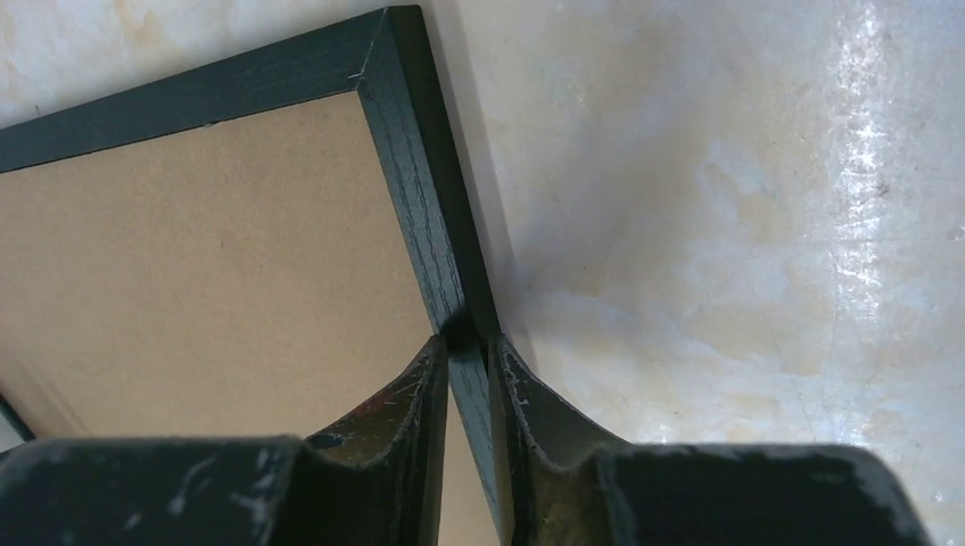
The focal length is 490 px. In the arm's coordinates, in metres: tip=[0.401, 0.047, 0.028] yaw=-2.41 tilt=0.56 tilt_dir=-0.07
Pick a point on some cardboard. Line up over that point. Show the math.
Cardboard: pixel (212, 309)
Where the gripper would land: (474, 338)
Offset right in the image ≈ -0.126 m
Offset up in the image ≈ -0.023 m, after correcting for the viewing angle (in raw pixels, the point is above the landing spot)
Image right, in the arm's axes = (cos(yaw), sin(yaw)) = (cos(-2.41), sin(-2.41)) = (-0.744, -0.668)
Image up, in the arm's axes = (-sin(yaw), cos(yaw)) = (0.668, -0.744)
Move = offset right × image right + offset up × image up = -0.126 × (-0.744, -0.668) + (-0.023) × (0.668, -0.744) = (0.078, 0.101) m
Target = tip + move = (0.401, 0.047) + (0.078, 0.101) = (0.479, 0.148) m
Distance to move = √(0.078² + 0.101²) = 0.128 m
Lined up before moving (within 0.02 m)? 0.128 ≥ 0.02, so no
